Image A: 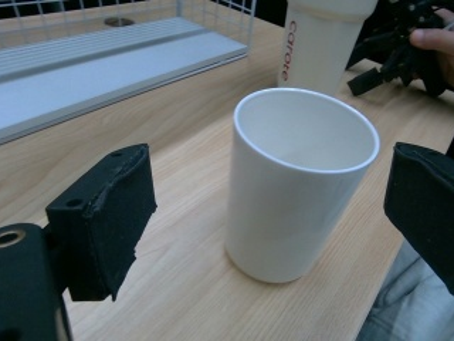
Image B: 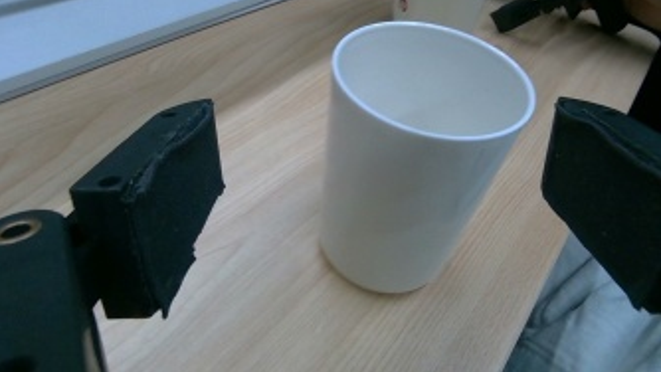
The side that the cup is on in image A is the right.
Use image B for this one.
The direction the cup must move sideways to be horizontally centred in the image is left.
